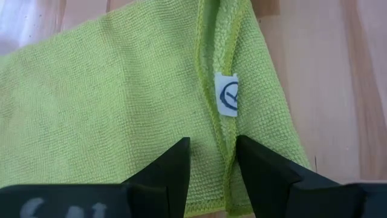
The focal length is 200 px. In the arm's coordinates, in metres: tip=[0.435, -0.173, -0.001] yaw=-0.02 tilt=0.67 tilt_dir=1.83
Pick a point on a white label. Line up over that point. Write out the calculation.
White label: pixel (228, 95)
Where the gripper would land: (213, 145)
Offset right in the image ≈ 0.010 m
Offset up in the image ≈ 0.023 m
Image right, in the arm's axes = (cos(yaw), sin(yaw)) = (cos(-0.02), sin(-0.02)) = (1.000, -0.020)
Image up, in the arm's axes = (-sin(yaw), cos(yaw)) = (0.020, 1.000)
Move = offset right · image right + offset up · image up = 0.010 · (1.000, -0.020) + 0.023 · (0.020, 1.000) = (0.010, 0.023) m
Target = tip + move = (0.435, -0.173) + (0.010, 0.023) = (0.445, -0.150) m
Length of the move = √(0.010² + 0.023²) = 0.025 m
Lined up before the move (within 0.02 m)? 0.025 ≥ 0.02, so no
